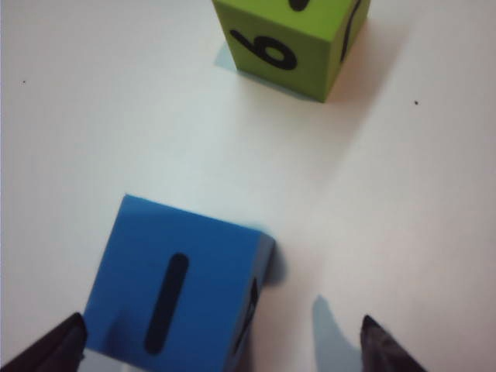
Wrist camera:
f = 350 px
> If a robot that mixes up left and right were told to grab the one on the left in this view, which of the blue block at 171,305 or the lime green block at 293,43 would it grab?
the lime green block
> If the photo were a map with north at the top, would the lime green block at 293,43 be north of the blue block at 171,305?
yes
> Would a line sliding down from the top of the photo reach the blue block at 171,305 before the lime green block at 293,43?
no
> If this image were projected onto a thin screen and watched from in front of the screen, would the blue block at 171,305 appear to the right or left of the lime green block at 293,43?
left
